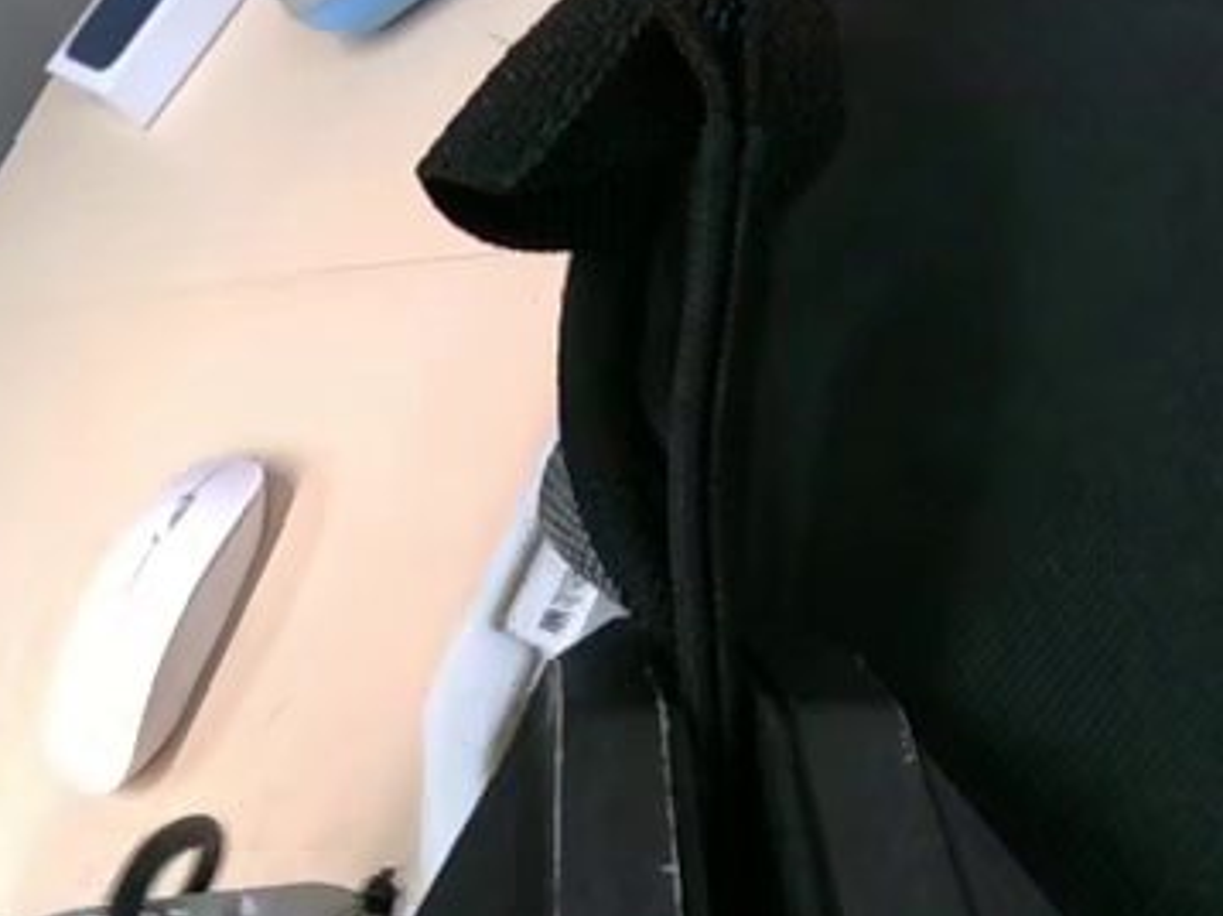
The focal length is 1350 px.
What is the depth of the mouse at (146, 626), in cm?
38.4
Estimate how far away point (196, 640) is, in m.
0.371
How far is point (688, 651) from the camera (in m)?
0.081
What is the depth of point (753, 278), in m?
0.085
